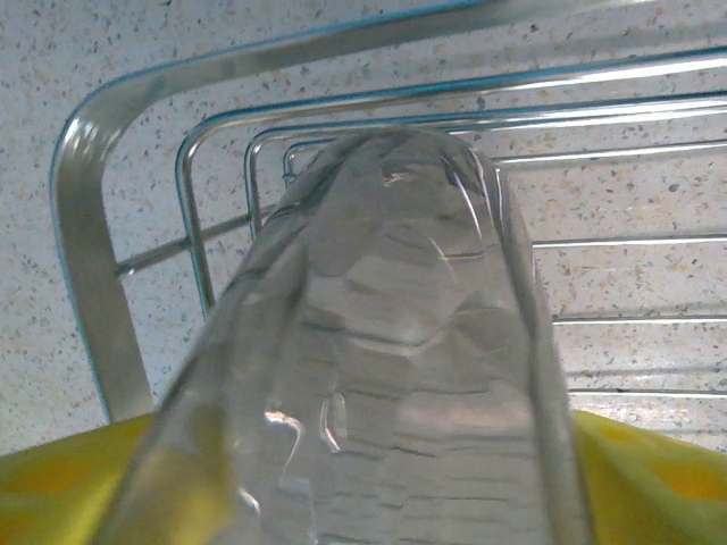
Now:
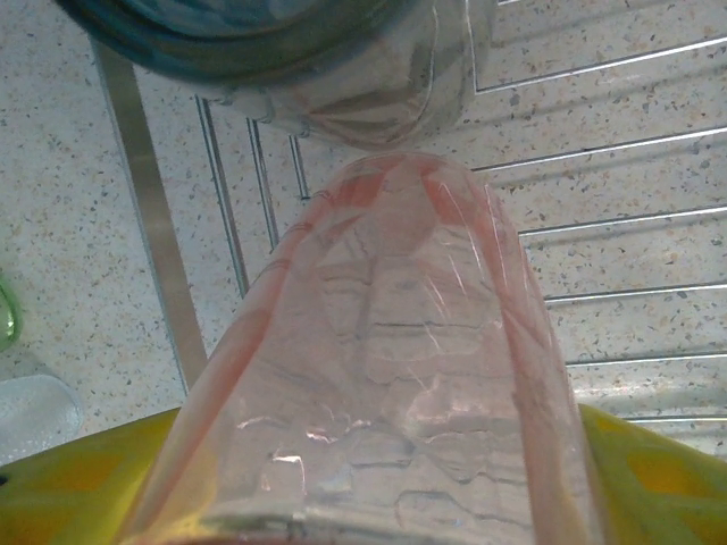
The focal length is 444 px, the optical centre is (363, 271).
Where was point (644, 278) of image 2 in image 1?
hidden
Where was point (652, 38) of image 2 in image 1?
[694, 262]
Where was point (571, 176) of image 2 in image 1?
[590, 376]
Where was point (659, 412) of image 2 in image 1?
out of view
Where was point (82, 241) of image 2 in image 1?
[61, 363]
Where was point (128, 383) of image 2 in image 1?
hidden
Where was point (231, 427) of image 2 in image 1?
moved
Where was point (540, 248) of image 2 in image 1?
hidden
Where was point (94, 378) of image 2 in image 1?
hidden
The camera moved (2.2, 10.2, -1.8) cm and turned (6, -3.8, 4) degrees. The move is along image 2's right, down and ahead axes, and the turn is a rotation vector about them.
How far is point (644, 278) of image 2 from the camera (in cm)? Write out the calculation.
Match in image 1: hidden, so can't triangulate
Estimated depth ≈ 20.4 cm
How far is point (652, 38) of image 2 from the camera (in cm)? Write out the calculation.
Match in image 1: (694, 262)
Lens distortion: small
With the camera's turn undone = (694, 262) rotated by (-6, 3.8, -4) degrees = (743, 284)
Parallax in y = 284 - 38 = 246 px
Pixels from centre = 284 - 271 = 13 px
Depth = (focal length · move down - pixels from centre · move ahead) / parallax = (444 · 10.2 - 13 · (-1.8)) / 246 = (4528.8 - (-23.4)) / 246 = 4552.2 / 246 = 18.5 cm
